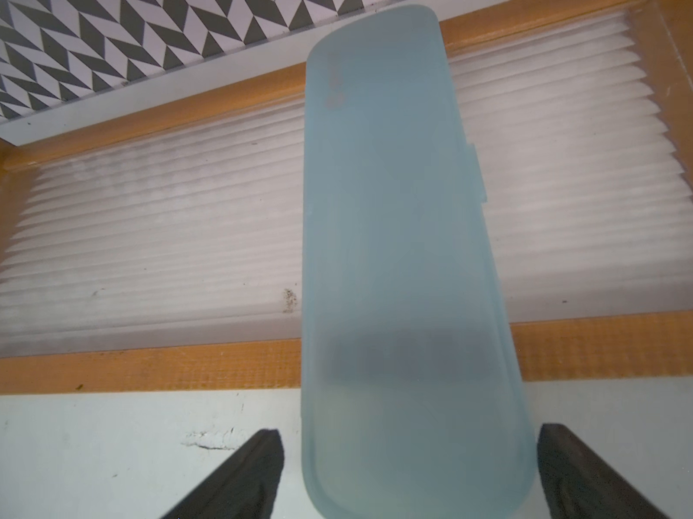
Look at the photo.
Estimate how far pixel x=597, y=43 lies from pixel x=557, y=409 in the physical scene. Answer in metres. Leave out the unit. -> 0.172
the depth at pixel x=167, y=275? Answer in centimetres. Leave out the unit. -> 19.5
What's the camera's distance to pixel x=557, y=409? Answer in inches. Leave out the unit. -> 4.1
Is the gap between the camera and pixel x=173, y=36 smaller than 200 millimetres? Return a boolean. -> false
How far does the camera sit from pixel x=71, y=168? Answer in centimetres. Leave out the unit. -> 28.1
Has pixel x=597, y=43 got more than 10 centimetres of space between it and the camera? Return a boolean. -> true
